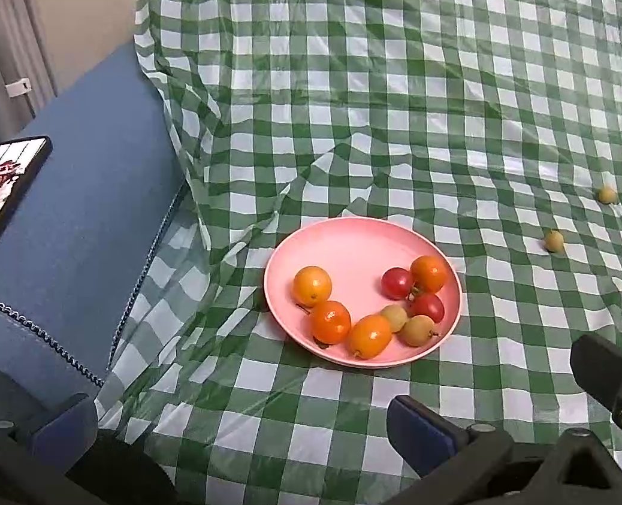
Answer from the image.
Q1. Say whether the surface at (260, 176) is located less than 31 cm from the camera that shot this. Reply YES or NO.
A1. NO

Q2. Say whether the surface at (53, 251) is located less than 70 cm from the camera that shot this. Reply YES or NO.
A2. YES

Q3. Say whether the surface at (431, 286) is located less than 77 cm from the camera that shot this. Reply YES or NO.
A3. YES

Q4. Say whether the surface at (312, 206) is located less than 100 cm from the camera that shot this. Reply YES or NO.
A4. YES

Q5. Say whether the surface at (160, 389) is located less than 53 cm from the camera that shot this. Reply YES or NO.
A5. YES

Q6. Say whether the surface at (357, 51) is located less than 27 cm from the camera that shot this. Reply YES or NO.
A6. NO

